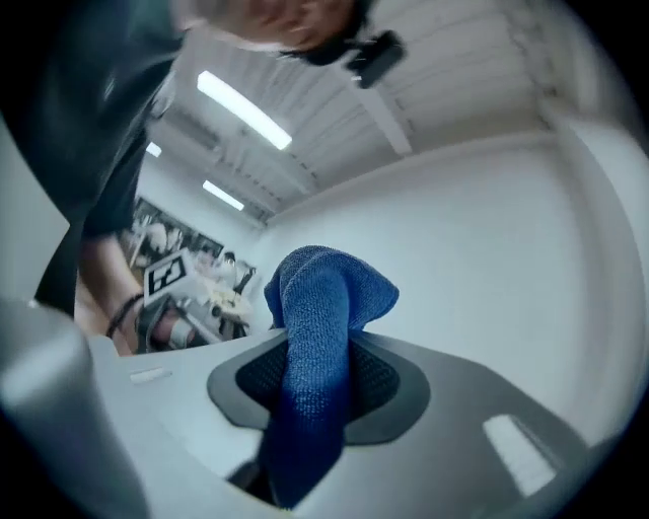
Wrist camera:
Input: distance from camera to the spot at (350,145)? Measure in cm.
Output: Maybe 165.4 centimeters.
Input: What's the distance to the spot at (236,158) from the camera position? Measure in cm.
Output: The depth is 248.4 centimeters.
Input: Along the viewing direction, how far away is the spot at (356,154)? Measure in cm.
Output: 175.2 centimeters or so.
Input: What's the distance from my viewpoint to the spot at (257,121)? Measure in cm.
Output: That's 108.4 centimeters.
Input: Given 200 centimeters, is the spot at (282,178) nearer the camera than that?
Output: No.
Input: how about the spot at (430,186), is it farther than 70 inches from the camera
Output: No.
